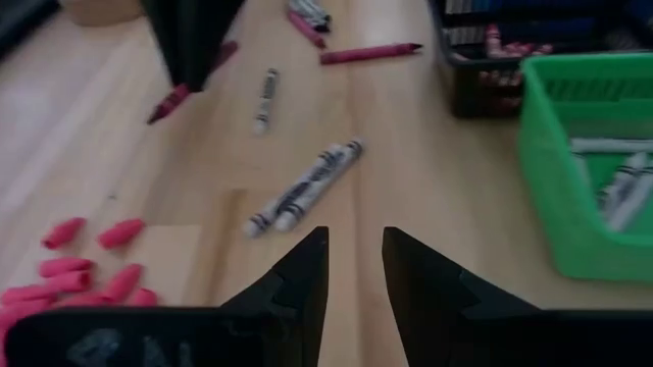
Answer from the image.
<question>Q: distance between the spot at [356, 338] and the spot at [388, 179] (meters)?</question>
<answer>0.096 meters</answer>
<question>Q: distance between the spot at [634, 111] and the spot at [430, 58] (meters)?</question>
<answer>0.148 meters</answer>
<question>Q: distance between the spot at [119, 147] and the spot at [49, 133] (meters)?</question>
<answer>0.078 meters</answer>
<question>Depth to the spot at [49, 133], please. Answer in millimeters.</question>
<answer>277 millimeters from the camera.</answer>
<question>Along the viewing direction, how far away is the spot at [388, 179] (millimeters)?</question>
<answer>I'd estimate 207 millimeters.</answer>
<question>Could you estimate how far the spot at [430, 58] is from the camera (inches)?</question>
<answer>About 11.2 inches from the camera.</answer>
